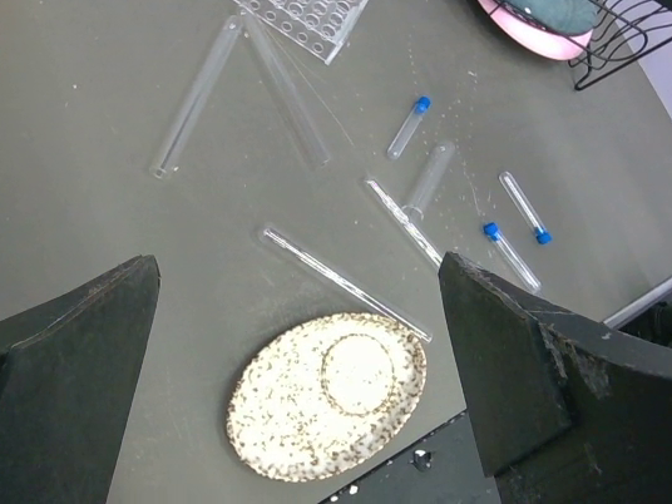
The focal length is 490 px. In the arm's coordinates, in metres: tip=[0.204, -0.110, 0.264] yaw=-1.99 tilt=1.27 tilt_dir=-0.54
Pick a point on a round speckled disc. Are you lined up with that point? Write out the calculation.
Round speckled disc: at (330, 391)
Going straight down, the gripper lands at: (184, 344)
Error right in the image ~ 0.118 m
Error up in the image ~ -0.034 m
Image right, in the arm's axes = (cos(yaw), sin(yaw)) = (cos(-1.99), sin(-1.99)) = (-0.407, -0.913)
Image up, in the arm's axes = (-sin(yaw), cos(yaw)) = (0.913, -0.407)
Move = error right * image right + error up * image up = 0.118 * (-0.407, -0.913) + (-0.034) * (0.913, -0.407) = (-0.079, -0.094) m
Target = tip + move = (0.204, -0.110) + (-0.079, -0.094) = (0.125, -0.204) m
Length of the move = sqrt((-0.079)**2 + (-0.094)**2) = 0.123 m
Lined up (within 0.02 m)? 0.123 >= 0.02, so no
